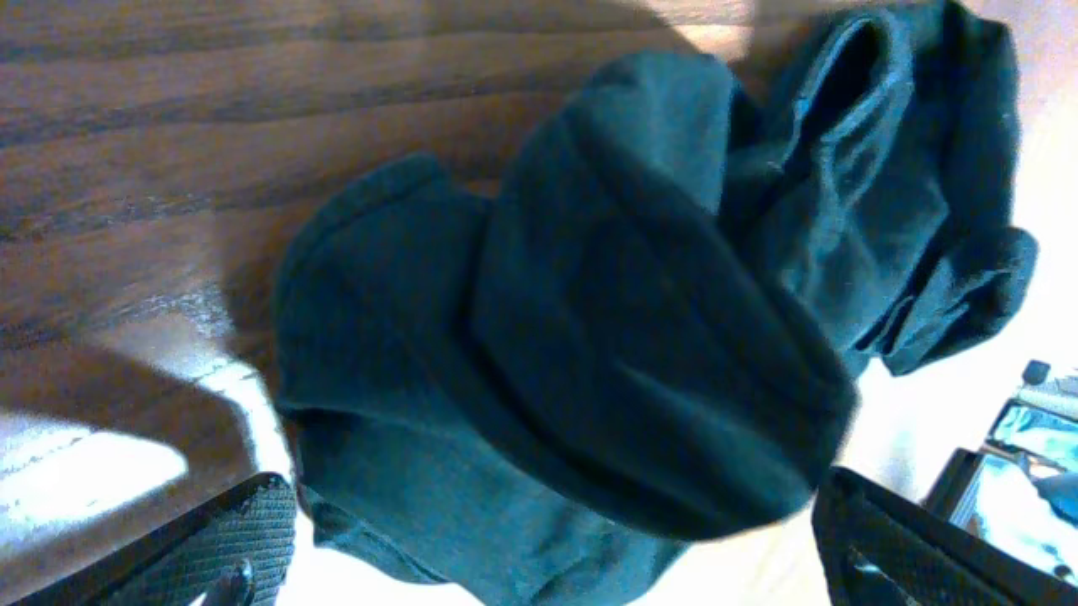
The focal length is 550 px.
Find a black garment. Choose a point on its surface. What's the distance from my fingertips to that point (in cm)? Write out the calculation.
Where the fingertips would meet: at (538, 497), depth ≈ 9.5 cm
Black garment: at (578, 345), depth ≈ 8.3 cm
Ahead = object depth − fingertip depth = 8.3 − 9.5 = -1.2 cm
Right of the fingertips ≈ 0.6 cm
Down from the fingertips ≈ -2.7 cm
Distance = √(ahead² + right² + down²) = √((-1.2)² + 0.6² + (-2.7)²) = 3.0 cm
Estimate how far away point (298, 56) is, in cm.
9.2
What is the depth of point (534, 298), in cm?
8.6
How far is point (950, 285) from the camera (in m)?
0.205
